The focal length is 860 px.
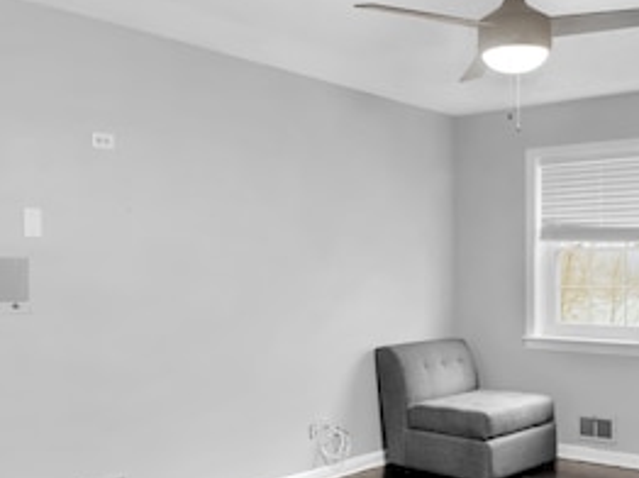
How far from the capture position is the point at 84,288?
4130 millimetres

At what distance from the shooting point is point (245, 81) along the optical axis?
4.92 m

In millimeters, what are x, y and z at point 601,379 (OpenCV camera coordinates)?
(1891, 941, 5619)

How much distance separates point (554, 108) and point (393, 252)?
1.50m

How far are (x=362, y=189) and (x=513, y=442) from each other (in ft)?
6.16

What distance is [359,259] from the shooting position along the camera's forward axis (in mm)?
5624

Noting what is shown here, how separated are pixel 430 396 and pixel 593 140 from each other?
2036mm

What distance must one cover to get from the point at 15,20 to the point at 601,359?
4027 millimetres

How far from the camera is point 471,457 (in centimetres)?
503

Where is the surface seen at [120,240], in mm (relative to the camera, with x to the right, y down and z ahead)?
(-954, 12, 4290)

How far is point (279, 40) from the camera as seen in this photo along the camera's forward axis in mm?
4487

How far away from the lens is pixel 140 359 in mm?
4345

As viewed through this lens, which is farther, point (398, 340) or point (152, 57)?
point (398, 340)

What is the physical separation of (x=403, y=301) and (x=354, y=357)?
62cm

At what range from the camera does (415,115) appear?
6113mm

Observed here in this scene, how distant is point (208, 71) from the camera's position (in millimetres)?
4728

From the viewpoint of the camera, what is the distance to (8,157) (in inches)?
153

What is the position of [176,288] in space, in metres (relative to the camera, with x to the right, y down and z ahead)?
(-0.73, 0.26, 4.53)

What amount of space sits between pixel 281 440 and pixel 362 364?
2.72 ft

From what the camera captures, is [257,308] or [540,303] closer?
[257,308]
